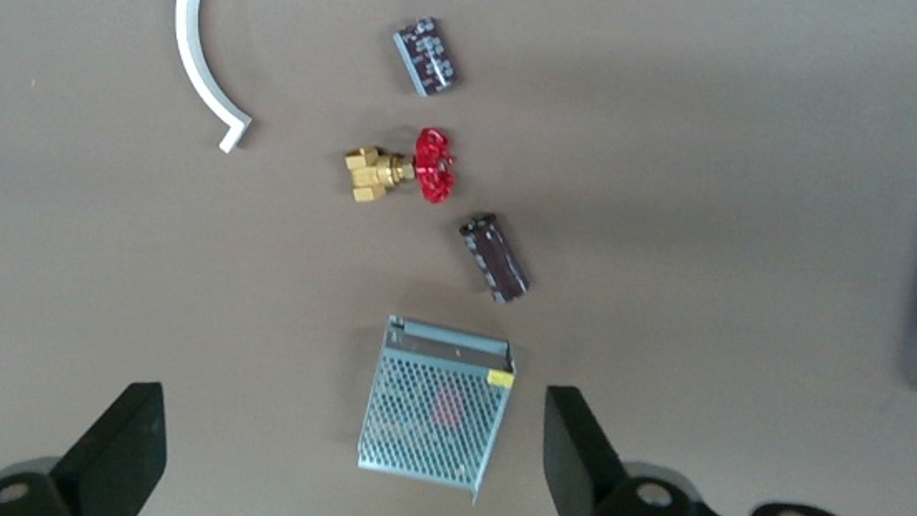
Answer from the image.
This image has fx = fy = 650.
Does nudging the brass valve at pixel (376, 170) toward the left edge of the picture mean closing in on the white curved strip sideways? yes
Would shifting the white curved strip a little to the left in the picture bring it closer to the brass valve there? no
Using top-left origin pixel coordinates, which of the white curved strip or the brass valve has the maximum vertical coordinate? the brass valve
